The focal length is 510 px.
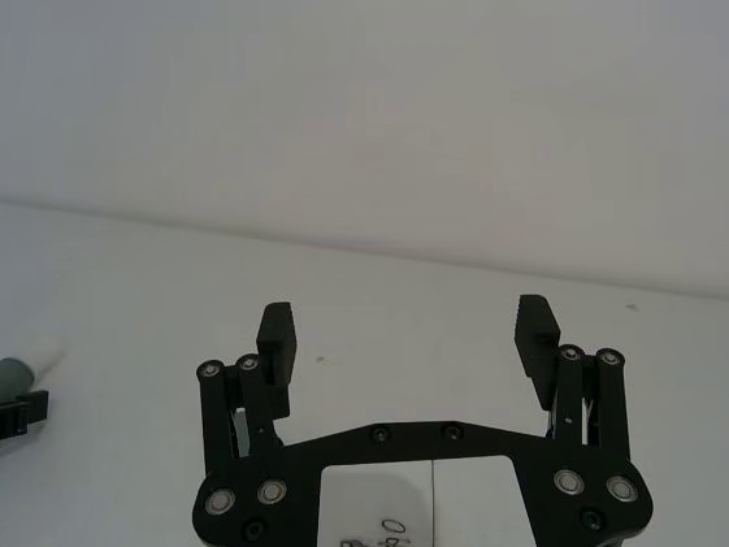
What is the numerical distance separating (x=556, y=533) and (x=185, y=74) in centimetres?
46.3

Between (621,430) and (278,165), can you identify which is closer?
(621,430)

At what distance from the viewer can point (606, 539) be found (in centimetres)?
9.8

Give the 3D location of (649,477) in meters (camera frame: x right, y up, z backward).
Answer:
(0.174, -0.125, -0.304)

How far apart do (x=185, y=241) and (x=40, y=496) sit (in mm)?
270

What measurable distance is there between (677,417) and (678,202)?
0.19 m

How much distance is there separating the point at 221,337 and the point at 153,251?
0.15 m

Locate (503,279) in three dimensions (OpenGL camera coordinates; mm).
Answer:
(130, -6, -472)

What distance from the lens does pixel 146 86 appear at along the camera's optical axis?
46.7cm

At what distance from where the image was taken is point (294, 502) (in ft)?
0.35

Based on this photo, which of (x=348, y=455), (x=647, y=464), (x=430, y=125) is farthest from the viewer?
(x=430, y=125)

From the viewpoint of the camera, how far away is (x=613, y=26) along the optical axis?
0.36m

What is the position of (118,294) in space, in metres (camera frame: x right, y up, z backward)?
(-0.207, -0.017, -0.440)

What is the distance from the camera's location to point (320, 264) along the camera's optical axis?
1.589 feet

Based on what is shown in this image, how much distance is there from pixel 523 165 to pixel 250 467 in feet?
1.26

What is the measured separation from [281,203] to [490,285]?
0.22m

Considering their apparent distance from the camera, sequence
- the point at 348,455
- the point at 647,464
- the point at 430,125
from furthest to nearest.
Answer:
the point at 430,125
the point at 647,464
the point at 348,455

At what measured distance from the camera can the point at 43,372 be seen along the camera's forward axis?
0.37 meters

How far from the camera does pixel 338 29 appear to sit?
0.40 m

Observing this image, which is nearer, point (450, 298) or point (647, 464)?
point (647, 464)

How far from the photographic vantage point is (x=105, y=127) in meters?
0.50

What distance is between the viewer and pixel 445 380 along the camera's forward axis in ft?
1.20
